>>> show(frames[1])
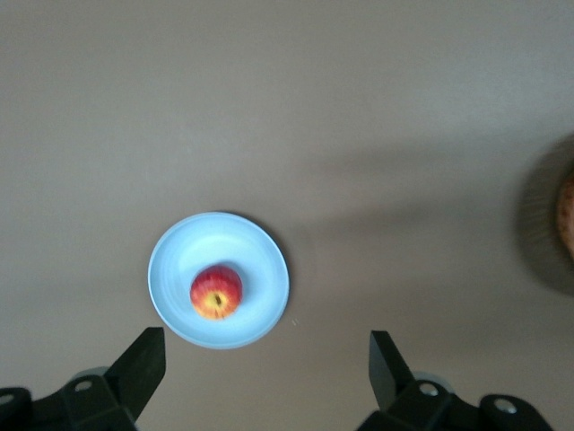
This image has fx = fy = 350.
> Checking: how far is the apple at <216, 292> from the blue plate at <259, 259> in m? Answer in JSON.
{"result_m": 0.081}
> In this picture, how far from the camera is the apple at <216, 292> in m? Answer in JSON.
{"result_m": 0.450}
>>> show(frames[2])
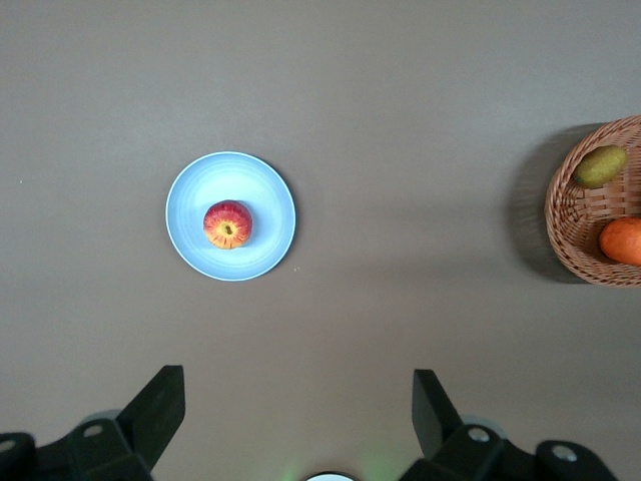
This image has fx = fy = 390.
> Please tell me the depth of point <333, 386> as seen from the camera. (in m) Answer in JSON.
{"result_m": 0.674}
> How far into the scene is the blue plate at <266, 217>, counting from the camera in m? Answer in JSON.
{"result_m": 0.608}
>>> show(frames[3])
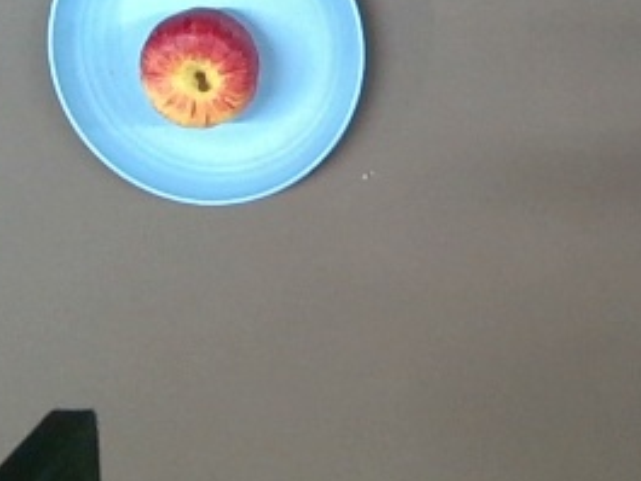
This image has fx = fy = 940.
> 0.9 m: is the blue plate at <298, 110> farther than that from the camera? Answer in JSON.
{"result": false}
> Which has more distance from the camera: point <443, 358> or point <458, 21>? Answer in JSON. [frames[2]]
{"result": "point <443, 358>"}
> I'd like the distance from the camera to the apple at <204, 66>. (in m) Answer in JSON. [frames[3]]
{"result_m": 0.550}
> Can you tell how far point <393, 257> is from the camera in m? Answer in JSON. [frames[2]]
{"result_m": 0.627}
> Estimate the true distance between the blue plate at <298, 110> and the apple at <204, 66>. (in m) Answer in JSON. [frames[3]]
{"result_m": 0.080}
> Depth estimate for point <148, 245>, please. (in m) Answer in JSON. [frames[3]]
{"result_m": 0.663}
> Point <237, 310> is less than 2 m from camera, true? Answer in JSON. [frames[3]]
{"result": true}
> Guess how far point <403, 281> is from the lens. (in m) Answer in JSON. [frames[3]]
{"result_m": 0.649}
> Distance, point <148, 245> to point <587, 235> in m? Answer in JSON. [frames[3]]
{"result_m": 0.298}
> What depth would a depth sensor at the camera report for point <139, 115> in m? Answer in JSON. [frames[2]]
{"result_m": 0.586}
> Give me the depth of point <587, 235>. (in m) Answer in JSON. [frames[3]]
{"result_m": 0.623}
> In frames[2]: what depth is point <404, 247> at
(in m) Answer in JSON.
{"result_m": 0.624}
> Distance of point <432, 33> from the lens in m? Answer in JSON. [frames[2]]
{"result_m": 0.561}
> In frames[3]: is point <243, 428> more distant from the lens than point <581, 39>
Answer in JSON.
{"result": true}
